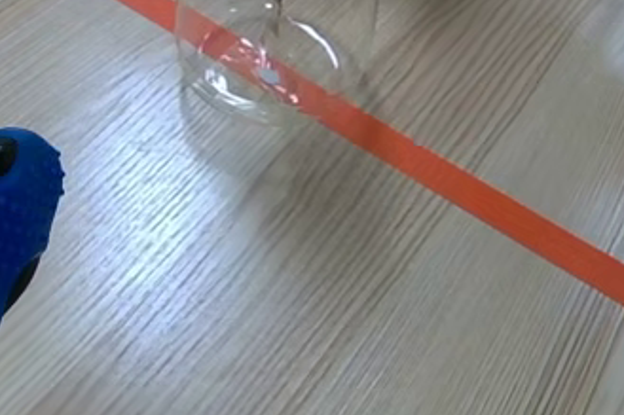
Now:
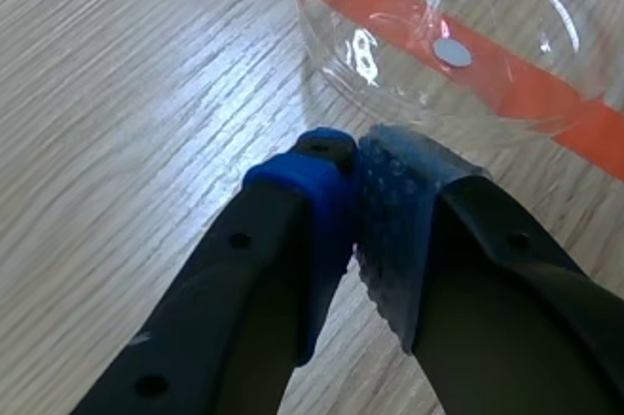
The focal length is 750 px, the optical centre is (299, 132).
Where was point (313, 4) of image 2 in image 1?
[187, 48]
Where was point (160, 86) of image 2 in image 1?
[95, 92]
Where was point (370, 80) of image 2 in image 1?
[220, 90]
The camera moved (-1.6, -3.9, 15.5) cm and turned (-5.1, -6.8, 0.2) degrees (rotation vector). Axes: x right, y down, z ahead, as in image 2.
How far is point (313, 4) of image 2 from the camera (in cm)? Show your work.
Match in image 1: (187, 48)
Lens distortion: small
Without the rotation = (187, 48) rotated by (5.1, 6.8, -0.2) degrees = (276, -19)
Shift in x = 276 − 313 = -37 px
Pixels from centre = 276 − 299 = -23 px
Depth = (focal length × move right − pixels from centre × move ahead) ÷ shift = (750 × (-1.6) − (-23) × 15.5) ÷ (-37) = (-1200 − (-356.5)) ÷ (-37) = -843.5 ÷ (-37) = 22.8 cm
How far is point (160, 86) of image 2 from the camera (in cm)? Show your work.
Match in image 1: (95, 92)
Lens distortion: small
Without the rotation = (95, 92) rotated by (5.1, 6.8, -0.2) degrees = (187, 27)
Shift in y = 27 − 86 = -59 px
Pixels from centre = 27 − 132 = -105 px
Depth = (focal length × move down − pixels from centre × move ahead) ÷ shift = (750 × (-3.9) − (-105) × 15.5) ÷ (-59) = (-2925 − (-1627.5)) ÷ (-59) = -1297.5 ÷ (-59) = 22.0 cm
